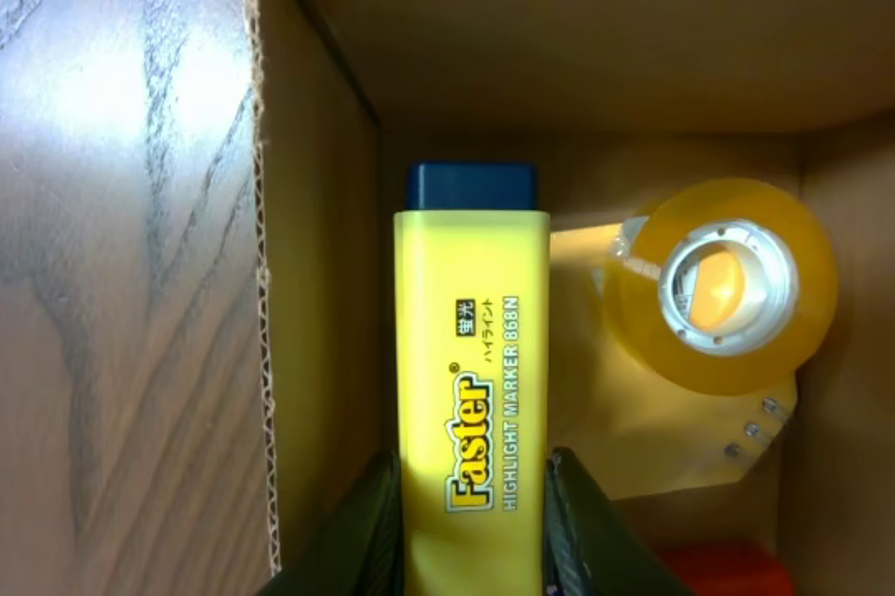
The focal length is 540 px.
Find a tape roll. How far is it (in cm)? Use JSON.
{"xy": [723, 282], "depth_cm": 14.0}
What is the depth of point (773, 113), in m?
0.136
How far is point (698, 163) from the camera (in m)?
0.160
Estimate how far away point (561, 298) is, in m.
0.152
